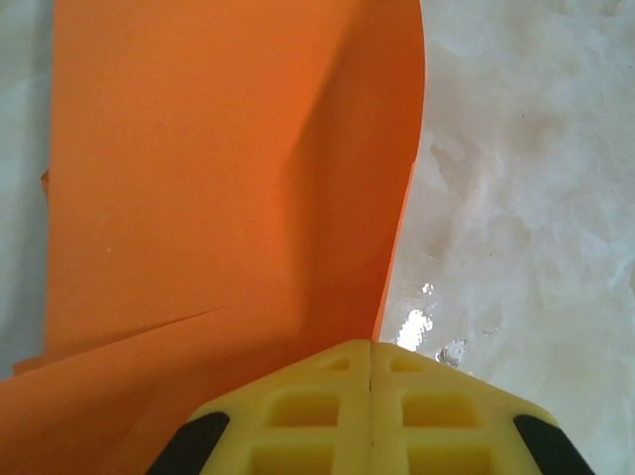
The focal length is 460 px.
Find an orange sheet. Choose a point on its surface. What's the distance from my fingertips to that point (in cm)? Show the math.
Where the fingertips would meet: pixel (371, 366), depth ≈ 9.4 cm
Orange sheet: pixel (238, 80), depth ≈ 11.8 cm
Forward = object depth − fingertip depth = 11.8 − 9.4 = 2.4 cm
Right of the fingertips ≈ -3.4 cm
Down from the fingertips ≈ -6.5 cm
Distance = √(forward² + right² + down²) = √(2.4² + (-3.4)² + (-6.5)²) = 7.7 cm
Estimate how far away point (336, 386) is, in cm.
7.2
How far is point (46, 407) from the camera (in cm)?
8.4
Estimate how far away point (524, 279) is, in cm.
14.6
